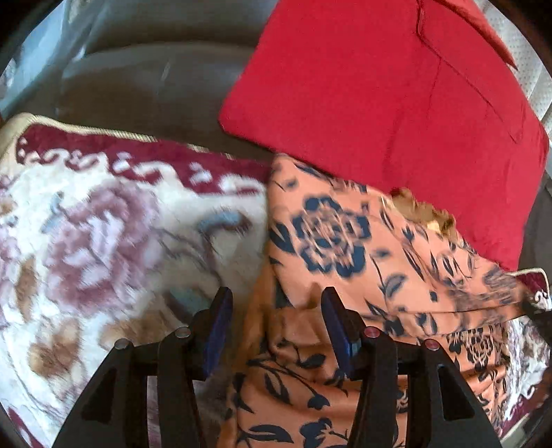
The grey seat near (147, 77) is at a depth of 24.6 cm.
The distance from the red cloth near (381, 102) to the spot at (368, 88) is 2.9 cm.
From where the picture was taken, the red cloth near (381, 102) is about 27.5 cm away.
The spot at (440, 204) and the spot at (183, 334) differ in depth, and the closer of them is the spot at (183, 334).
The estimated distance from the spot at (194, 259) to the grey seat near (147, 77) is 32.7 cm.
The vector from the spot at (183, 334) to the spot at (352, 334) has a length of 6.7 cm.
